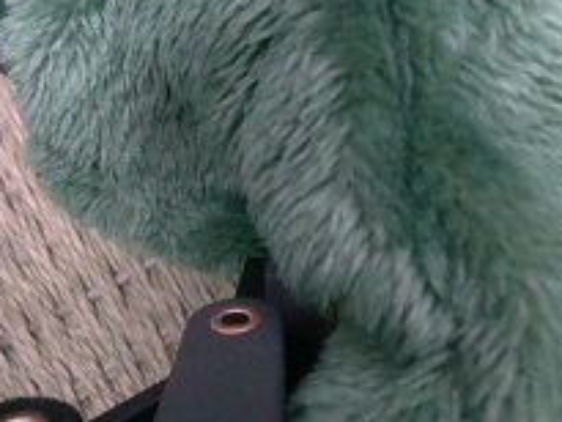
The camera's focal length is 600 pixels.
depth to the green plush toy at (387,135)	7.1 centimetres.
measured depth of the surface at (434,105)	6.9 centimetres.
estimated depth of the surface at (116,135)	9.1 centimetres.
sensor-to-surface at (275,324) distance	7.8 centimetres.
